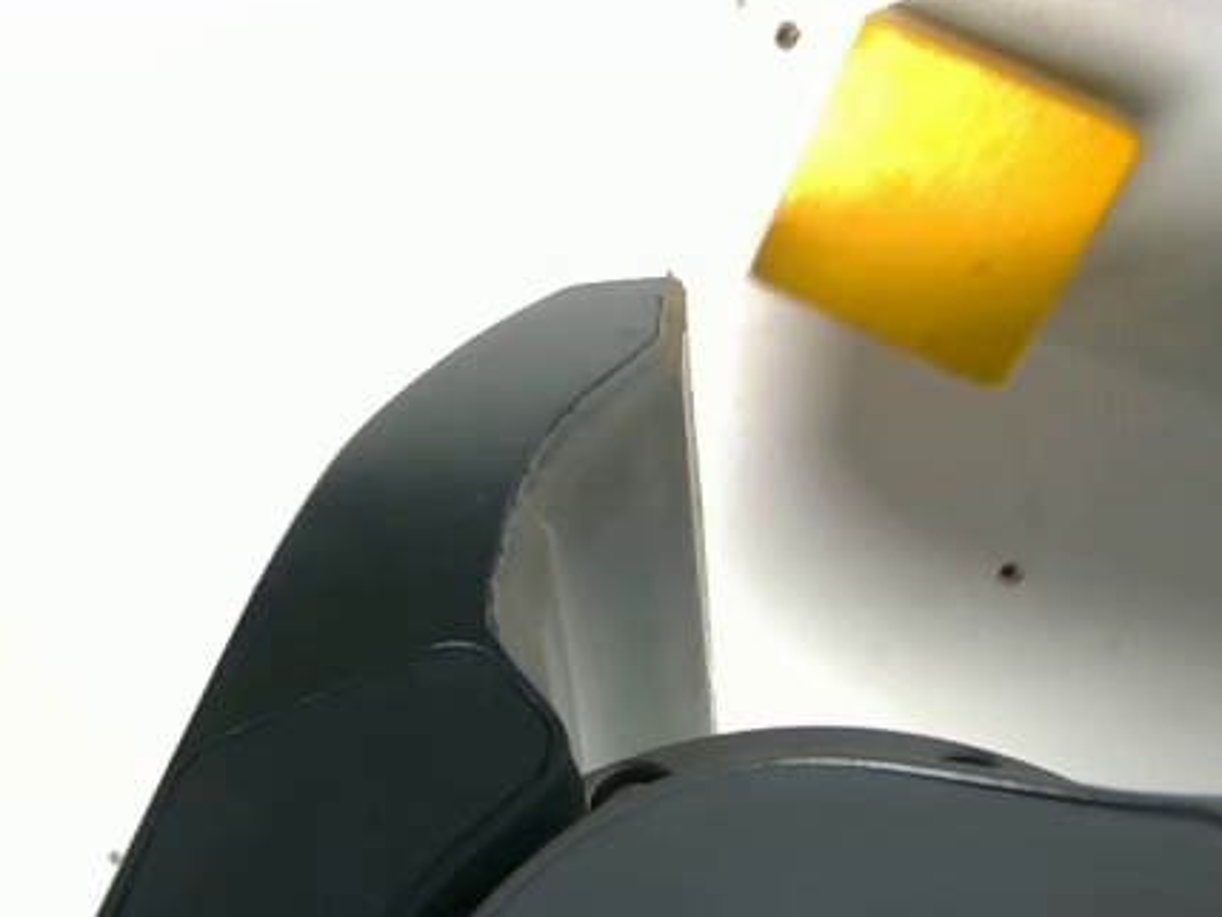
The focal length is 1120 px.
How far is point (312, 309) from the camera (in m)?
0.230
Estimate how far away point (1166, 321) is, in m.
0.186
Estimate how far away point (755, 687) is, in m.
0.233
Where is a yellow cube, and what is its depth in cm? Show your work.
Pixel: (946, 195)
Opposite edges: (809, 125), (1080, 254)
Size in pixels = sqrt((1080 - 809)**2 + (254 - 125)**2) = 300 px
Real size ~ 4.0 cm
Depth = focal length * real size / size in pixels = 1120 * 4.0 / 300 = 14.9 cm
